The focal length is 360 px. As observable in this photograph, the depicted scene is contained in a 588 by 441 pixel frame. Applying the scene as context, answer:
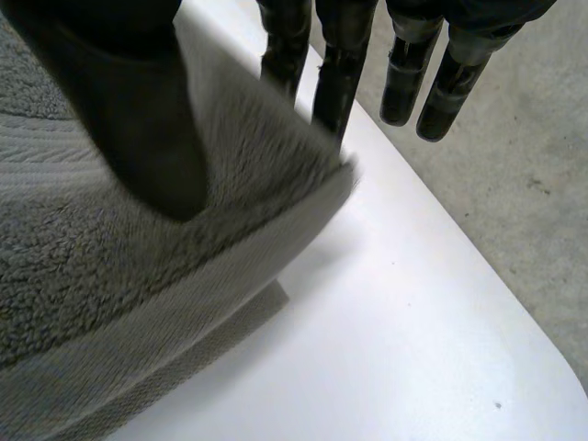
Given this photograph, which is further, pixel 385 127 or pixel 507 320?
pixel 385 127

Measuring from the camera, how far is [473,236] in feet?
1.65

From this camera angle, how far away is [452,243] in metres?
0.44

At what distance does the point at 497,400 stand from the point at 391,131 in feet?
1.24

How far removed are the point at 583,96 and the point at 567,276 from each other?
0.715ft

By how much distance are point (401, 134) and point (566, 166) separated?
205mm

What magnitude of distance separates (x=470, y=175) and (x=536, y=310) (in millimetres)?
198

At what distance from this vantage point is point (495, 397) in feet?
0.88

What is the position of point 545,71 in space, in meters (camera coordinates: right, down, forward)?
(0.304, -0.175, 0.428)

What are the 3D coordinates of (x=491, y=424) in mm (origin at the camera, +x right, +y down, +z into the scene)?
(135, 140, 241)

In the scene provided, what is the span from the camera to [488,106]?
46.7 centimetres

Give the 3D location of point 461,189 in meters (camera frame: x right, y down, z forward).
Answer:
(0.237, -0.039, 0.501)

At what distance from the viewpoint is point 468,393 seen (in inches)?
9.72

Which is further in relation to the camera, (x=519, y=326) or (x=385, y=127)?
(x=385, y=127)

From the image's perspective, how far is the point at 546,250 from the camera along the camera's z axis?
460mm

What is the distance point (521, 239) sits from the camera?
0.47 m

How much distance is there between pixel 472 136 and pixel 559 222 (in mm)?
152

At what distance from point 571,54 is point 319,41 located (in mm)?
332

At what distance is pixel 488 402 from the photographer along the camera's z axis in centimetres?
25.6

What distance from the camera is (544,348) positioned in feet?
1.41
